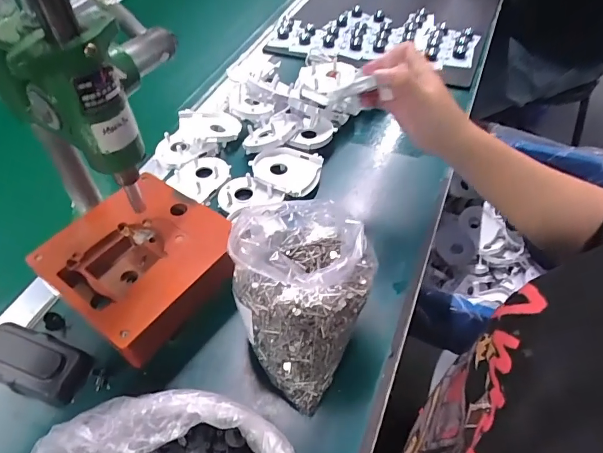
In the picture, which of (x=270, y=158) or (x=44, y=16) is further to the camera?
(x=270, y=158)

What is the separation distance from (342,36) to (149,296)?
569 millimetres

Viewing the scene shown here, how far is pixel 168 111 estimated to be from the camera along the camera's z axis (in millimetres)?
1295

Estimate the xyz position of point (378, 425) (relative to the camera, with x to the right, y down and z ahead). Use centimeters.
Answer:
(6.4, 16.8, 36.5)

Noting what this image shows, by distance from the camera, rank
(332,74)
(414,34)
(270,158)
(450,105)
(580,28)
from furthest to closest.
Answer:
(580,28) → (414,34) → (332,74) → (270,158) → (450,105)

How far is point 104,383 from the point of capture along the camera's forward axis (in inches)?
15.10

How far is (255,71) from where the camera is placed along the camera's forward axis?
68.4cm

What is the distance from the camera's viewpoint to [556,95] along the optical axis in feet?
3.382

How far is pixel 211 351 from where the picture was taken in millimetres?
413

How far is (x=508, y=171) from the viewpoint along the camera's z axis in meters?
0.434

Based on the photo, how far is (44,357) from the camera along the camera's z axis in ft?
1.257

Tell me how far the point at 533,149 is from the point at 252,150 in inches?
21.27

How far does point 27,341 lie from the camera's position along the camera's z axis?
15.27 inches

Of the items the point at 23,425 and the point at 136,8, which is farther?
the point at 136,8

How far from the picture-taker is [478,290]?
0.806m

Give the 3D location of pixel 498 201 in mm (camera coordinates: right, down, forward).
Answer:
(198, -25, 442)

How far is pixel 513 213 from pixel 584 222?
0.066 meters

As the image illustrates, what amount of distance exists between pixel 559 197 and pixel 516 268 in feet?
1.364

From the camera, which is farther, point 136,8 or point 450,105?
point 136,8

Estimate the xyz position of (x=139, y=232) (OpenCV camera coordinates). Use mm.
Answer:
(-163, 6, 423)

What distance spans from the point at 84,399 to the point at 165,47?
319 mm

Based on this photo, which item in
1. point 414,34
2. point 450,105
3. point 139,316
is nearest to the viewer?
point 139,316

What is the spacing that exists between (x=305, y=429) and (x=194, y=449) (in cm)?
9.6
